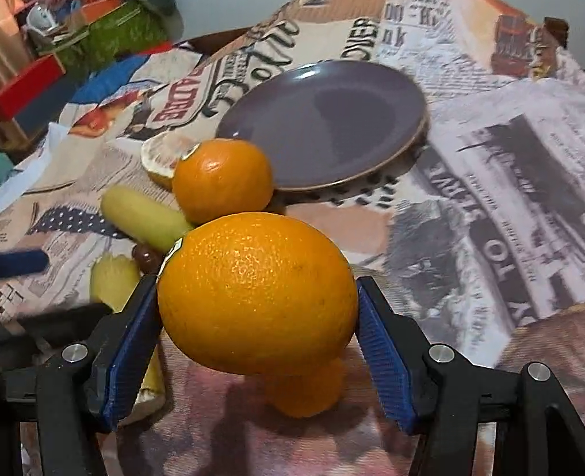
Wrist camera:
The segment joining the purple plate at (x=322, y=120) and the spot at pixel (x=363, y=208) has a length of 12.0 centimeters.
Between the purple plate at (x=322, y=120) and the spot at pixel (x=250, y=3), the nearer to the camera turns out to be the purple plate at (x=322, y=120).
The estimated depth of the spot at pixel (x=141, y=416) from the camera is 16.0 centimeters.
